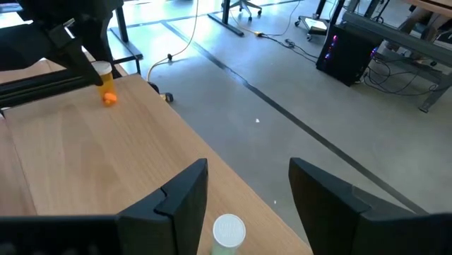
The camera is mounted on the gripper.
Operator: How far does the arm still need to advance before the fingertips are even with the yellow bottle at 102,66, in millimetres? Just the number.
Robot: 235
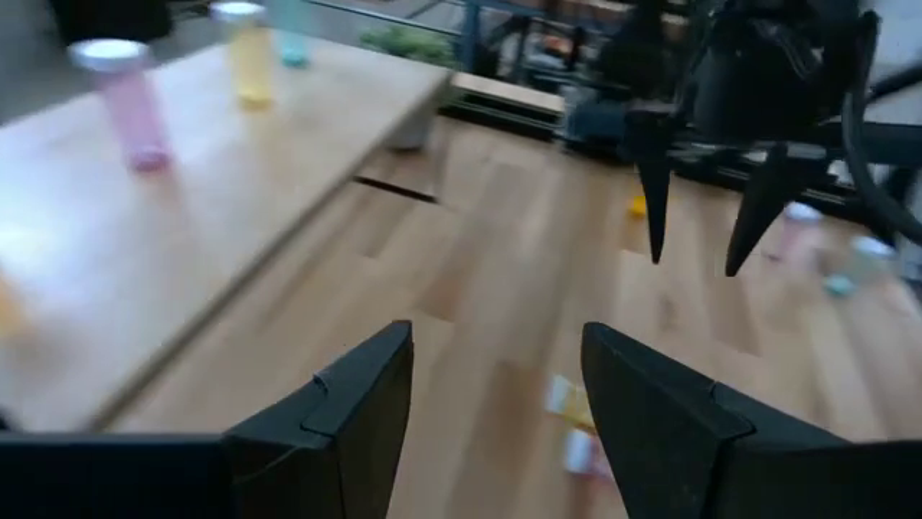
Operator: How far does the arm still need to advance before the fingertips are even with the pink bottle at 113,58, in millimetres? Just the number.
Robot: 138
